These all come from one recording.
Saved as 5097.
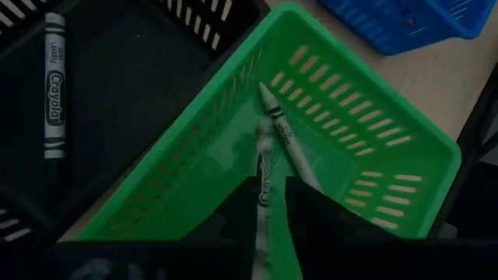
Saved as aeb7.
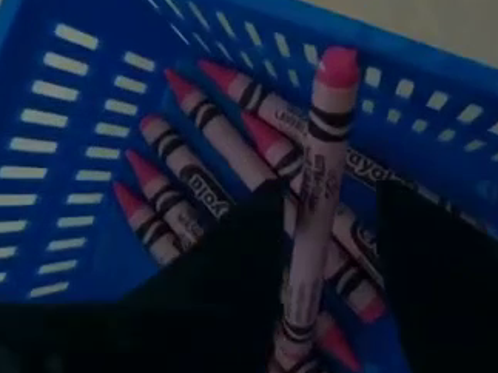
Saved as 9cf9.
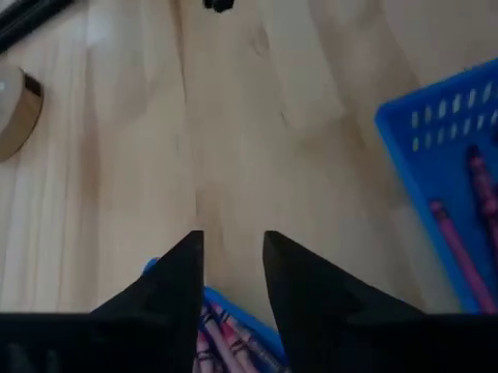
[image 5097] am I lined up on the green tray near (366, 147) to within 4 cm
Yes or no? No
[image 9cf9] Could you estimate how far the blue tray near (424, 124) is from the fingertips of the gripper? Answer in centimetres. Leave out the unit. 15.0
